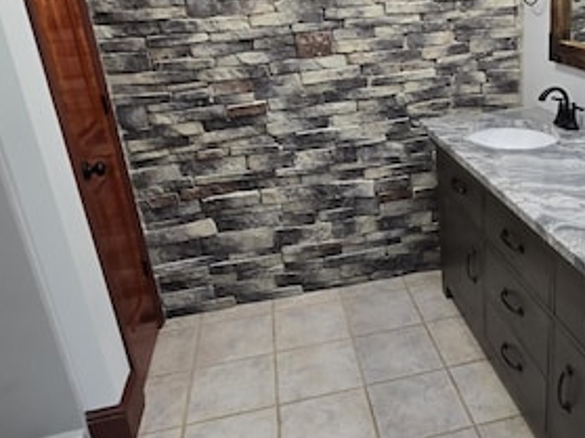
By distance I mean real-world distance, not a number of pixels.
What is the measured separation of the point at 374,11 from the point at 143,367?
6.03ft

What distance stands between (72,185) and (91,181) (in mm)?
175

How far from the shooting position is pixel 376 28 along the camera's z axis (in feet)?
8.05

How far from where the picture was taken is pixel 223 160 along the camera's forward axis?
8.60 feet

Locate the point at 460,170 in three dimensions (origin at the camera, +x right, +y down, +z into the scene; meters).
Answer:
(0.69, -0.20, 2.13)

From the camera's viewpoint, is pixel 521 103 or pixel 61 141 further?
pixel 521 103

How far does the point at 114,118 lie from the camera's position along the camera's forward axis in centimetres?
250

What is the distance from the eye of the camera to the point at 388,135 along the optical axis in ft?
8.69

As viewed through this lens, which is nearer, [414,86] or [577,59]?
[577,59]

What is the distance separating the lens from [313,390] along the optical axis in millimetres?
2259

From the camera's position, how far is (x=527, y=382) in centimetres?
175

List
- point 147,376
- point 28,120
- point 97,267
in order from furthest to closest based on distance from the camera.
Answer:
point 147,376, point 97,267, point 28,120

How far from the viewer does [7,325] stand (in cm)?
190

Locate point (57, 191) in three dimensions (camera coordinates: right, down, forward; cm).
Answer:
(-70, -9, 188)

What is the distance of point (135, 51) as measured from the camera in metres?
2.42

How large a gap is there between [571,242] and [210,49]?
1734 mm

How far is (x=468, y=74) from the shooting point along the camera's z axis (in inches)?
102

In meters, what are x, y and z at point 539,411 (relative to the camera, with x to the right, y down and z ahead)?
(0.79, 0.61, 1.68)

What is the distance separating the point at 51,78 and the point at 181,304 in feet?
4.38

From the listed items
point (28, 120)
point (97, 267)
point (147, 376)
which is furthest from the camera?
point (147, 376)

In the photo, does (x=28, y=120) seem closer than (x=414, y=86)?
Yes

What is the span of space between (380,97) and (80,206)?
135 centimetres

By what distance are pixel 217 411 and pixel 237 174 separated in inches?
40.4
